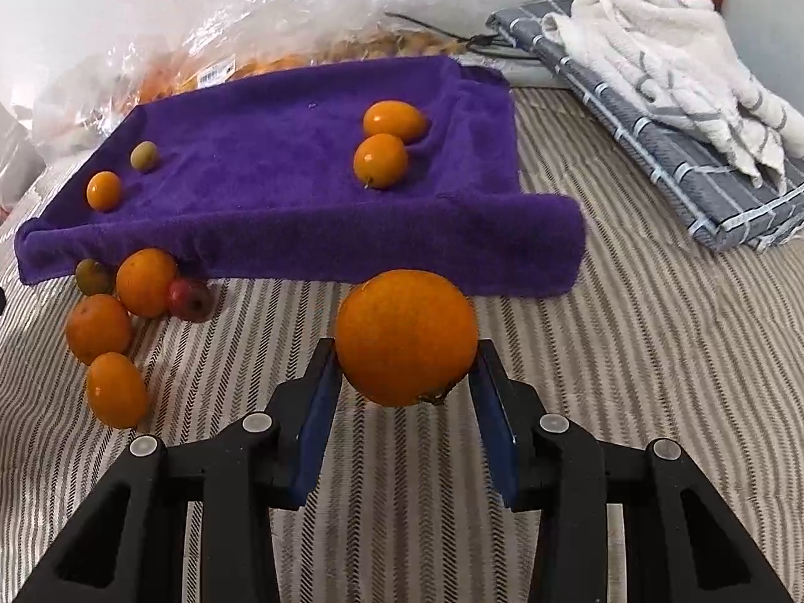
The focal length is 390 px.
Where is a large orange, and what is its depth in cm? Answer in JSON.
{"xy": [406, 329], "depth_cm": 9.8}
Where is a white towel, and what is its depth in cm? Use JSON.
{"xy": [662, 47], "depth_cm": 20.1}
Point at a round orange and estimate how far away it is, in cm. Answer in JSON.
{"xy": [147, 272], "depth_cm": 16.8}
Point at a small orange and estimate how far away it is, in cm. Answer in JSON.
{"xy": [116, 389], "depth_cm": 12.6}
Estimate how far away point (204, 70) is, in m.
0.380
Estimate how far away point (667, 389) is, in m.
0.130
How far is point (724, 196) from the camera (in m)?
0.170
